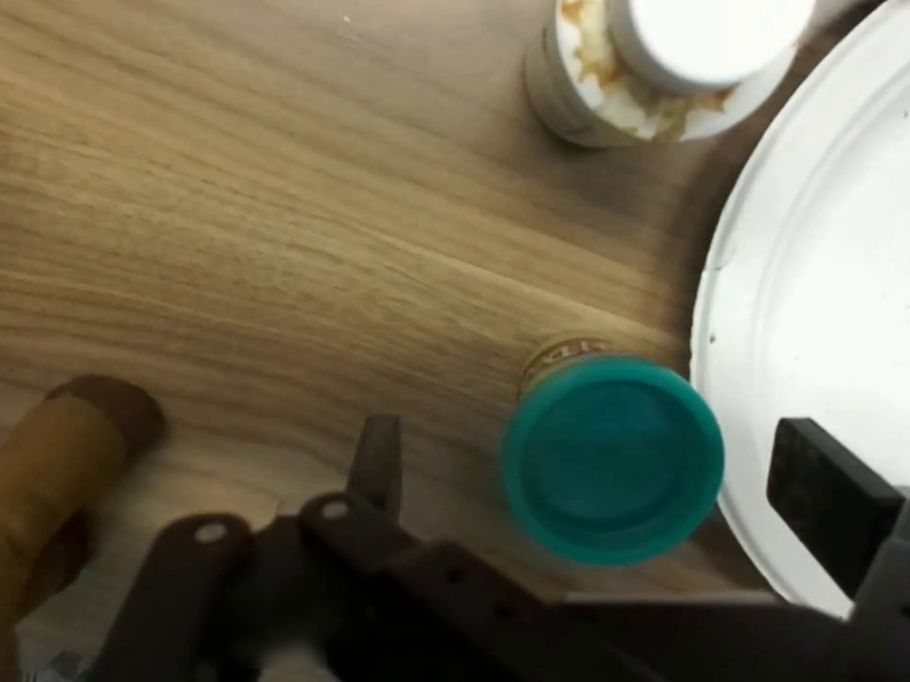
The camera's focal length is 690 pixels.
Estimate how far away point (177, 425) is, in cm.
21.6
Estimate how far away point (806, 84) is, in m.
0.174
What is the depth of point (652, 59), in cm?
10.0
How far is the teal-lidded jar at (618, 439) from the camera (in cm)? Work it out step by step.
Physical span ≈ 5.4 cm
Endpoints: (578, 563), (644, 360)
Span in the image = √((644 − 578)² + (563 − 360)²) = 213 px
Distance = focal length × physical span / span in the image = 690 × 5.4 / 213 = 17.5 cm
